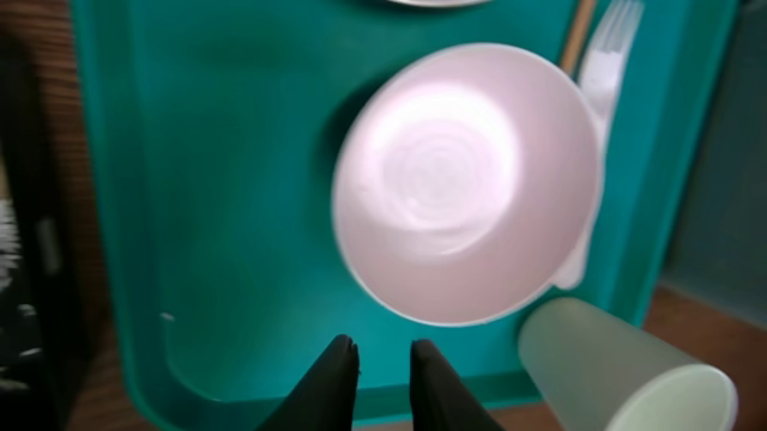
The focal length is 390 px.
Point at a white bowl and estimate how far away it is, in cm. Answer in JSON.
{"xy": [467, 183], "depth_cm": 20.6}
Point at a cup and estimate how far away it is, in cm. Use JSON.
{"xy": [618, 383], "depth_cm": 17.5}
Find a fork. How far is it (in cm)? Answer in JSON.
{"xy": [605, 58], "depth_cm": 20.0}
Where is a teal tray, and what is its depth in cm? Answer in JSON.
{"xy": [230, 83], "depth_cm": 16.9}
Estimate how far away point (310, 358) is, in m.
0.221
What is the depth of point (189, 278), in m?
0.191
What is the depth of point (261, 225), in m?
0.190
